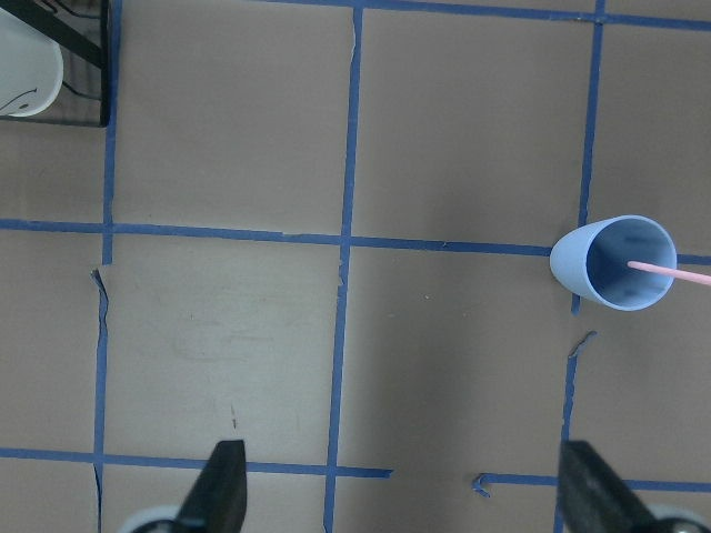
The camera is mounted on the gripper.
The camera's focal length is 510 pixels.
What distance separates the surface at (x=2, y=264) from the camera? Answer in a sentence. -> In this image, the depth of the surface at (x=2, y=264) is roughly 0.522 m.
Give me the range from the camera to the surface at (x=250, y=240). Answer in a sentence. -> The surface at (x=250, y=240) sits 0.524 m from the camera.
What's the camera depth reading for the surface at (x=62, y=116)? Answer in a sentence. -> In this image, the depth of the surface at (x=62, y=116) is roughly 0.511 m.
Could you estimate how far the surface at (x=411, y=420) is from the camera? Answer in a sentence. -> Looking through the camera, the surface at (x=411, y=420) is about 0.534 m away.
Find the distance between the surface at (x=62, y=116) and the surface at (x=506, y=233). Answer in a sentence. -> The surface at (x=506, y=233) lies at a distance from the surface at (x=62, y=116) of about 0.461 m.
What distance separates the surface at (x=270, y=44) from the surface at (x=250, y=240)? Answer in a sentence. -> The vector from the surface at (x=270, y=44) to the surface at (x=250, y=240) has a length of 0.197 m.
